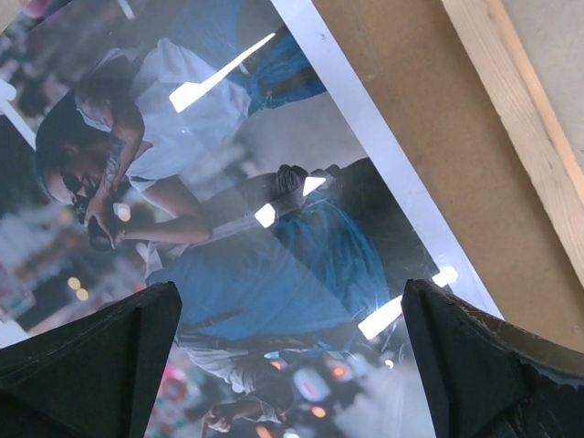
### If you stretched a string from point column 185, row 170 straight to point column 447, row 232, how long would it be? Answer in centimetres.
14.7

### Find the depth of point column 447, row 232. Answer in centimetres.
20.5

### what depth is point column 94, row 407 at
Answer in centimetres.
9.3

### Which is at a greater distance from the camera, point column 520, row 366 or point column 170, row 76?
point column 170, row 76

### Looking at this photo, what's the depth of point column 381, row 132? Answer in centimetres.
19.8

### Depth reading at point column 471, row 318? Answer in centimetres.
9.7

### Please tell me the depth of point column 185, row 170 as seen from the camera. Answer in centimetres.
22.1

